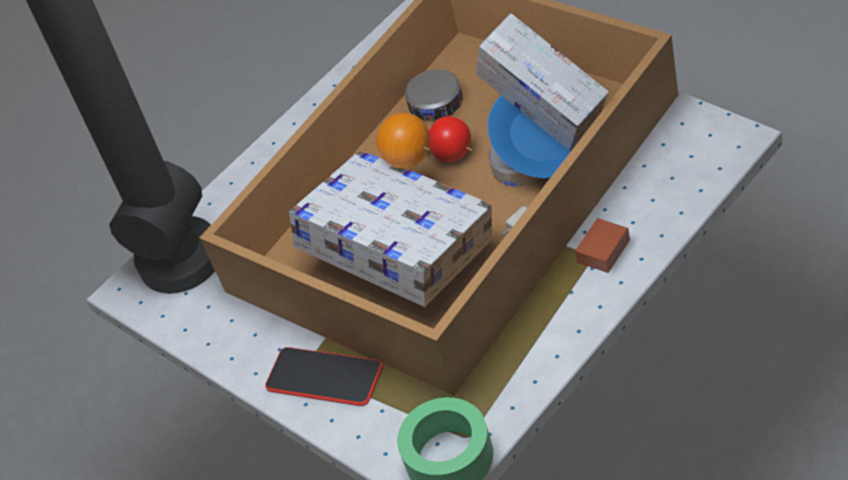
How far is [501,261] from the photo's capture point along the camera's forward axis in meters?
2.047

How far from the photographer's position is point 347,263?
7.025 ft

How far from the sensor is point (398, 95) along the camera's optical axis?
7.997ft

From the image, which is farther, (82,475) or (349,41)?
(349,41)

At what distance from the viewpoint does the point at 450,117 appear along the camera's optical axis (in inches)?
90.81

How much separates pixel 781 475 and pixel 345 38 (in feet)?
4.870

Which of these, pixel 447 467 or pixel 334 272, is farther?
pixel 334 272

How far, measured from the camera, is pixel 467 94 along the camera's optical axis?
2.423 metres

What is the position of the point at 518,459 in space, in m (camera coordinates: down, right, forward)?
(0.380, 0.164, 2.750)

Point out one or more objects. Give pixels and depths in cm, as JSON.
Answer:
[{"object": "can", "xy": [433, 95], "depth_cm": 238.5}]

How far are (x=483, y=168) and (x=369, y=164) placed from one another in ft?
0.610

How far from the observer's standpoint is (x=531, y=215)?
2077mm

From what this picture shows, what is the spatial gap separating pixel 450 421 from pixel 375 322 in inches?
6.27

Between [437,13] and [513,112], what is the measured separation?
0.267 metres

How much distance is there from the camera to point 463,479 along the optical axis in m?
1.945

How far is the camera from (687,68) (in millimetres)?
3294

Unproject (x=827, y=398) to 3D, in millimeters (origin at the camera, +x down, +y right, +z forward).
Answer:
(270, 687, 2705)
